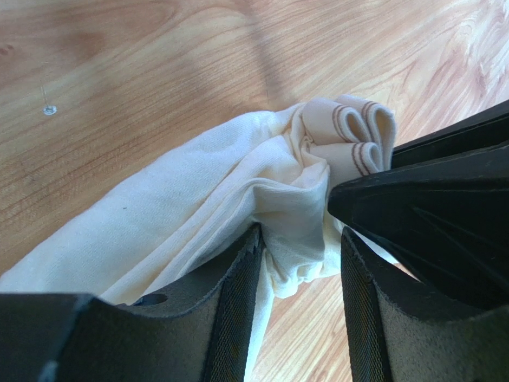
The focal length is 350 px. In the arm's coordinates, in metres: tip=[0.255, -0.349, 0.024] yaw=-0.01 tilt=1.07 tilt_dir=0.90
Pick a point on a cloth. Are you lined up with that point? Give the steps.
Cloth: at (255, 172)
Going straight down, the gripper lands at: (298, 235)
Error right in the image ≈ -0.029 m
Error up in the image ≈ 0.028 m
Image right, in the arm's axes = (cos(yaw), sin(yaw)) = (cos(-0.01), sin(-0.01)) = (1.000, -0.010)
Image up, in the arm's axes = (-sin(yaw), cos(yaw)) = (0.010, 1.000)
Move = error right · image right + error up · image up = -0.029 · (1.000, -0.010) + 0.028 · (0.010, 1.000) = (-0.029, 0.028) m
Target = tip + move = (0.255, -0.349) + (-0.029, 0.028) = (0.226, -0.321) m
Length of the move = √((-0.029)² + 0.028²) = 0.040 m
Lined up (within 0.02 m)? 0.040 ≥ 0.02, so no
